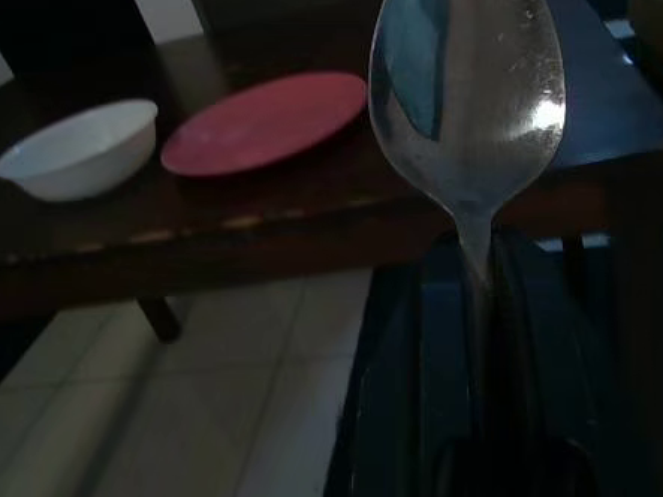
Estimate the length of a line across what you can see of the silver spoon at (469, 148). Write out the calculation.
Actual size ≈ 3.5 cm
Edges: (382, 148), (555, 148)
Size in the image = 555 - 382 = 173 px
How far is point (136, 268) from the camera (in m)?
0.48
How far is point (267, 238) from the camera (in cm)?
44.9
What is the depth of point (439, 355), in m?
0.07
